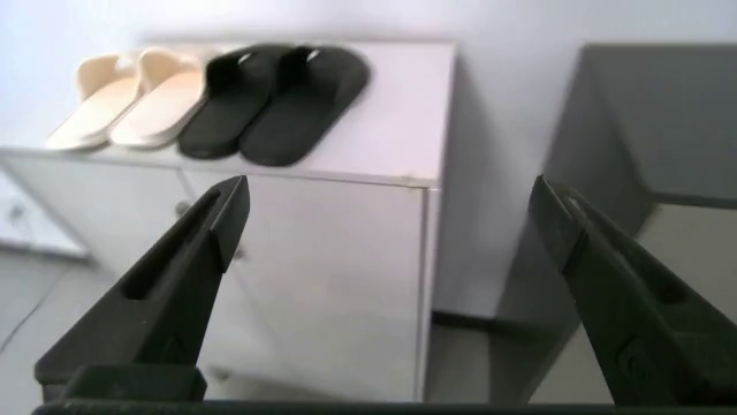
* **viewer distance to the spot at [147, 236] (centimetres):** 55
